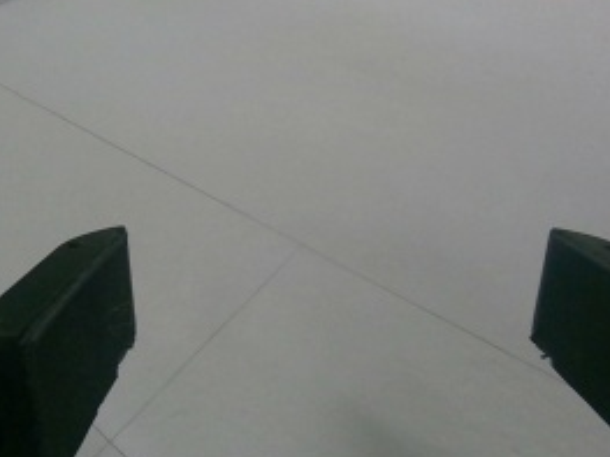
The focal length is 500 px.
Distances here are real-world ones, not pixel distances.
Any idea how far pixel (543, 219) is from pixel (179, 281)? 0.141 m
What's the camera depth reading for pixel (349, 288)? 0.180 m
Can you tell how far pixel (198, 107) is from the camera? 0.262 m
